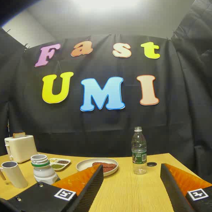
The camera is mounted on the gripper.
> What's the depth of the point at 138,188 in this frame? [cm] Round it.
29
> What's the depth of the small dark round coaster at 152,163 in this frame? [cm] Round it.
49
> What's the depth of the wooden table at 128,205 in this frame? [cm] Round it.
21
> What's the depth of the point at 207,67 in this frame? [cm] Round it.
61
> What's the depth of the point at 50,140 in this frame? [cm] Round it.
95
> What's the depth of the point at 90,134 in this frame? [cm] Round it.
91
